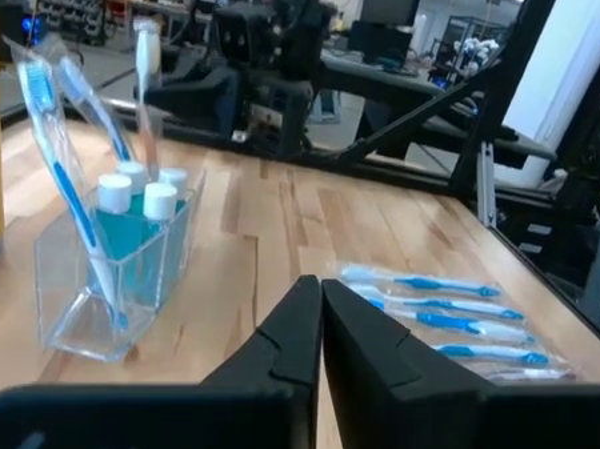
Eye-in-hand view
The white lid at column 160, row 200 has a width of 2.3 cm.
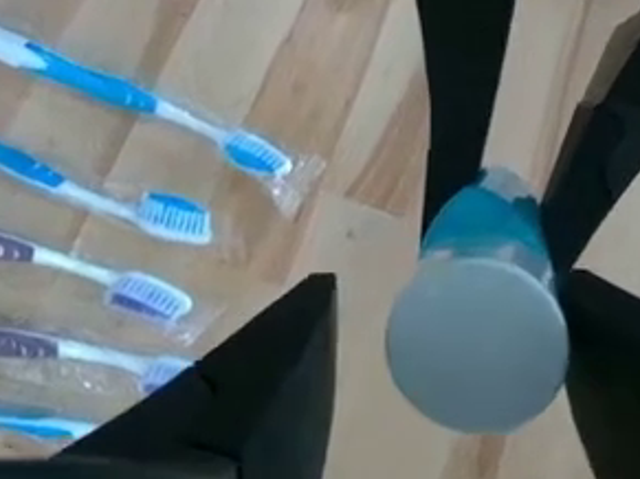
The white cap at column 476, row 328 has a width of 2.3 cm.
